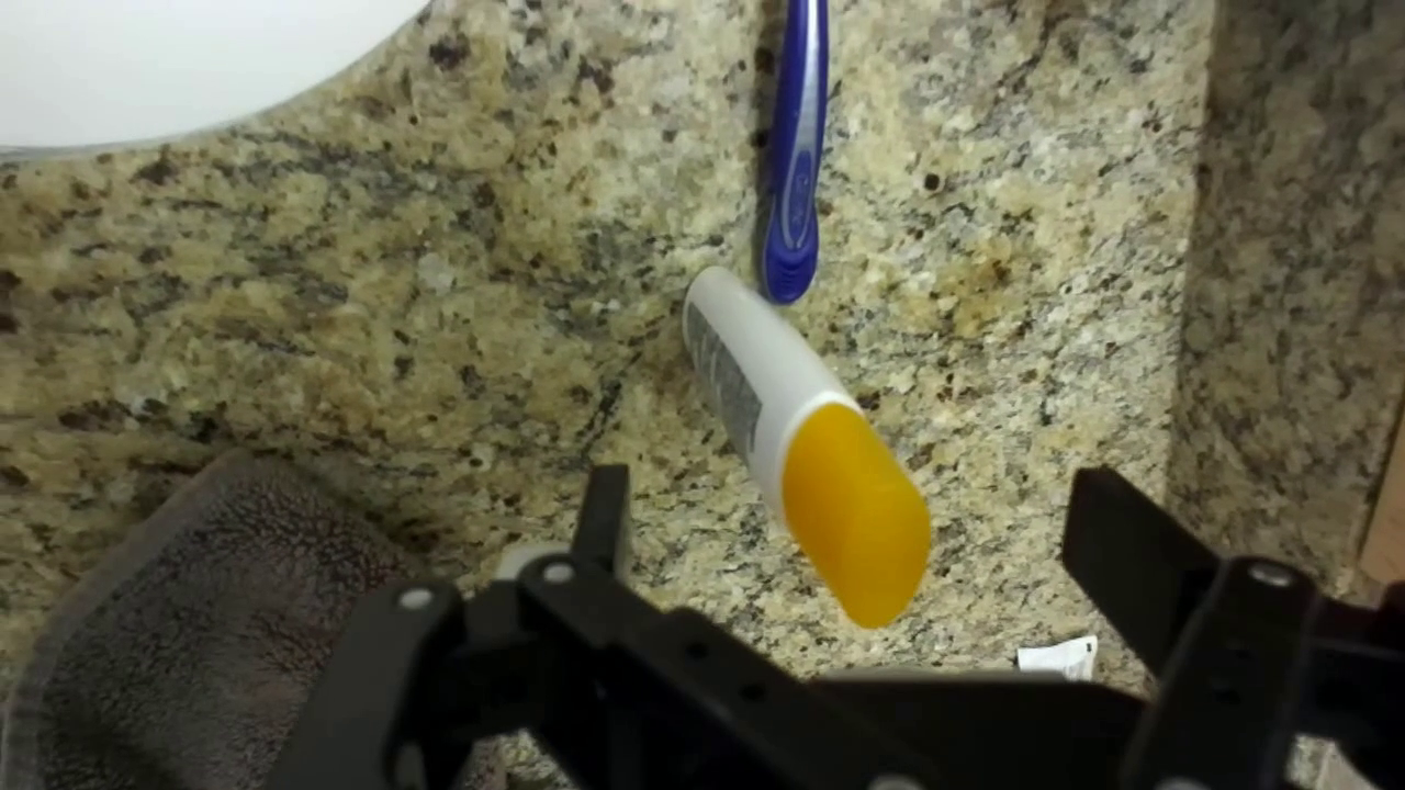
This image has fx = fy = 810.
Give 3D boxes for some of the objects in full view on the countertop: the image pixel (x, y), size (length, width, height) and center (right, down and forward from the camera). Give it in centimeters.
1. white bottle: [812, 453]; [2.9, 2.7, 11.6]; [1.9, 0.0, 19.5] cm

